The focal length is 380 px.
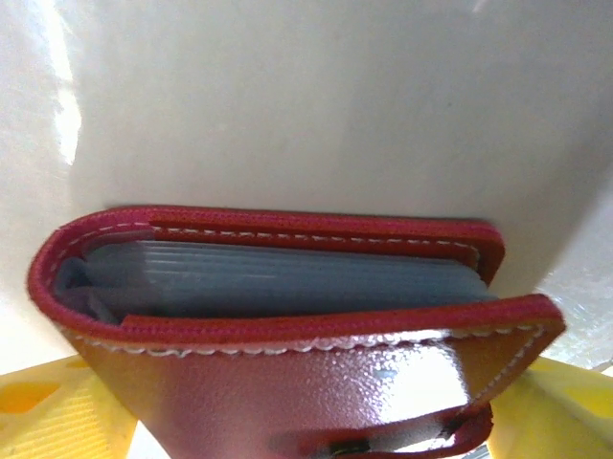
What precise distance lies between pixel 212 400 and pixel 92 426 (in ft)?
0.095

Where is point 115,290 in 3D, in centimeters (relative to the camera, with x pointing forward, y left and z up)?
(5.6, 2.8, -0.9)

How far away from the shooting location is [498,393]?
0.212 feet

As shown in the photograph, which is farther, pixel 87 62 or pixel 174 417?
pixel 174 417

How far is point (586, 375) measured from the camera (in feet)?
0.240

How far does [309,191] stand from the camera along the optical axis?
5.7 centimetres

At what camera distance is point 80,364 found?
3.04 inches

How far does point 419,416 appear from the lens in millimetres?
69

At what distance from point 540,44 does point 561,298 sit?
0.052m

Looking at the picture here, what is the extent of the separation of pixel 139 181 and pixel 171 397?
1.38 inches

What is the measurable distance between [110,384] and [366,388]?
0.140ft

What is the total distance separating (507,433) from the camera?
0.255 ft

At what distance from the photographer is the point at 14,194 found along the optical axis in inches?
2.39

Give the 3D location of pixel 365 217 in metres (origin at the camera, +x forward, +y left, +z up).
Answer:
(0.059, -0.009, 0.002)

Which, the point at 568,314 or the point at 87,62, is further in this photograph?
the point at 568,314

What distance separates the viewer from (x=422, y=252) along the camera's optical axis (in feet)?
0.201

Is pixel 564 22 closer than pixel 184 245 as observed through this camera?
Yes

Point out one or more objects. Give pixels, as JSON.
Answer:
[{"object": "folded card holder", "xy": [288, 316]}]
